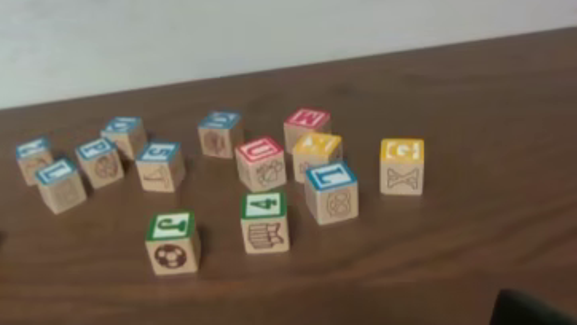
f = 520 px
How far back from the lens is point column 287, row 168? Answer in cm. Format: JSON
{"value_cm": 43.7}

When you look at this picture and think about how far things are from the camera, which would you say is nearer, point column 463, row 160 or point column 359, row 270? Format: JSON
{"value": "point column 359, row 270"}

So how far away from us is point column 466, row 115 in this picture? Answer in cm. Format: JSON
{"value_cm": 49.1}

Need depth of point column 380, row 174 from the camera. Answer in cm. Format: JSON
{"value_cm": 39.9}

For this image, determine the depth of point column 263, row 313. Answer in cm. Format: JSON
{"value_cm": 31.3}

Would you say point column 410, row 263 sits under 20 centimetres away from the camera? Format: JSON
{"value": false}

